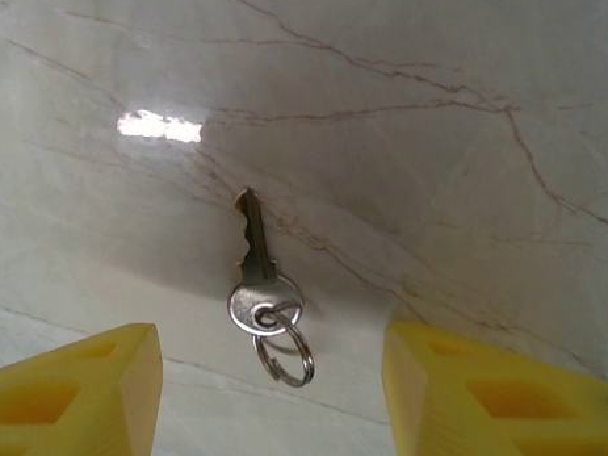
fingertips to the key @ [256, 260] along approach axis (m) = 0.009
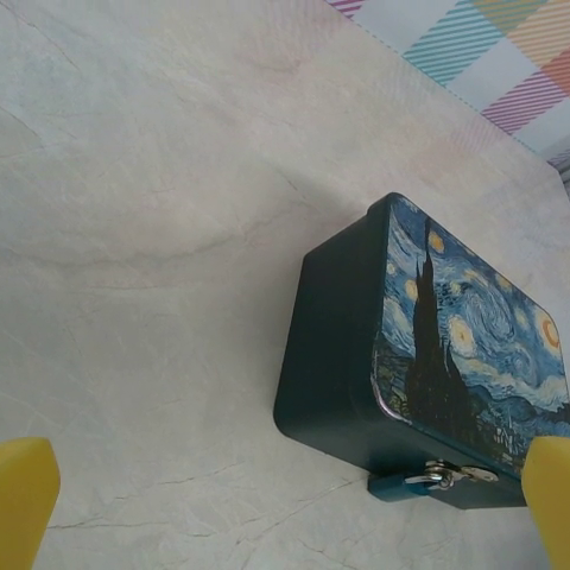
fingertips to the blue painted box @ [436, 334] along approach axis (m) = 0.127
